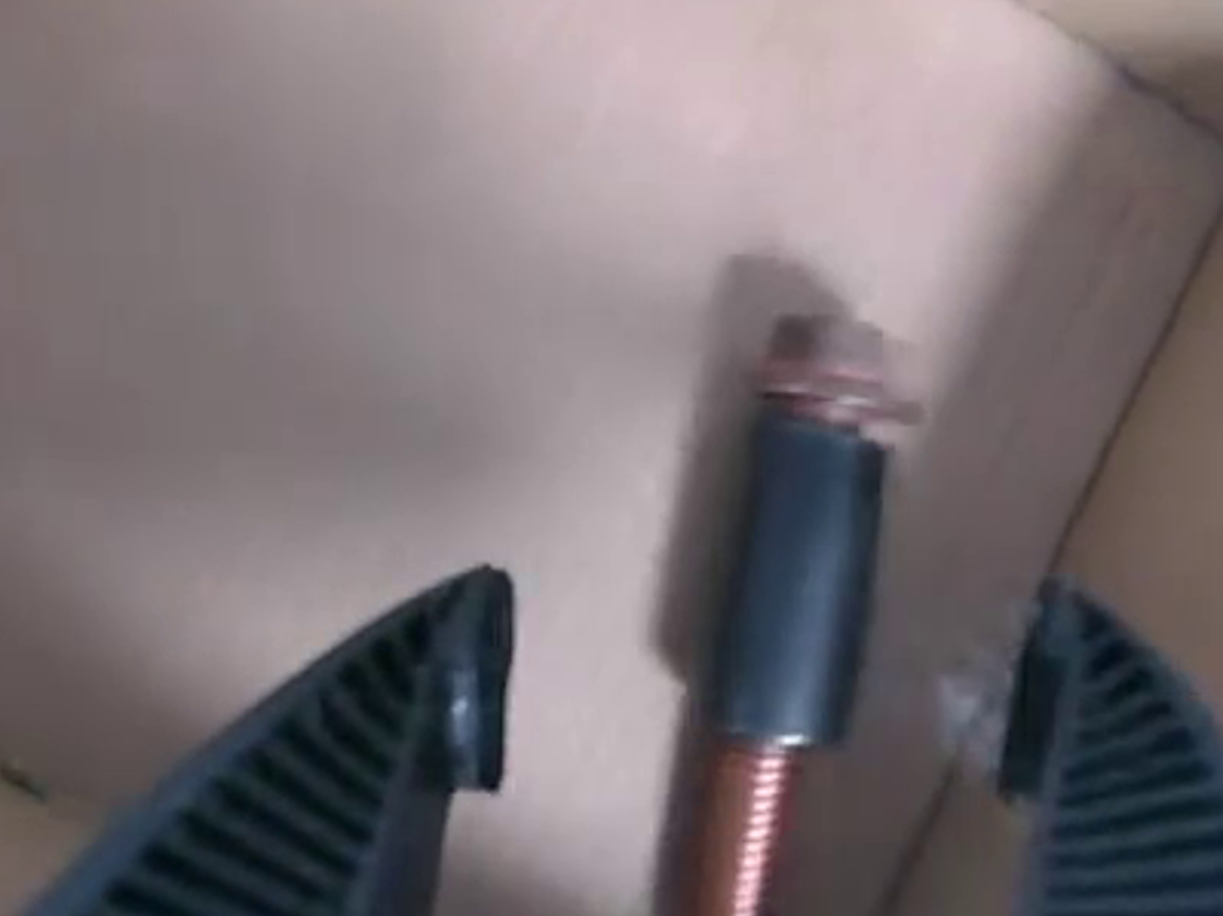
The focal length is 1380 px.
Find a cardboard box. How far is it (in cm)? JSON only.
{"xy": [252, 99], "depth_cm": 16.7}
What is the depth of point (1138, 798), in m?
0.10
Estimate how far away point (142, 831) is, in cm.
8.8
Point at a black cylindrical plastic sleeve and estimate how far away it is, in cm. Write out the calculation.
Position in the image: (795, 605)
Edges: (772, 743), (829, 426)
Span in the image = √((829 - 772)² + (743 - 426)²) = 322 px
Real span ≈ 3.7 cm
Distance = focal length × real span / span in the image = 1380 × 3.7 / 322 = 15.9 cm
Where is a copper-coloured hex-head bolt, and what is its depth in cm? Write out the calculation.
Position in the image: (829, 412)
Edges: (717, 645), (856, 668)
Span in the image = √((856 - 717)² + (668 - 645)²) = 141 px
Real span ≈ 1.6 cm
Distance = focal length × real span / span in the image = 1380 × 1.6 / 141 = 15.7 cm
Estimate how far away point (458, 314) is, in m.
0.17
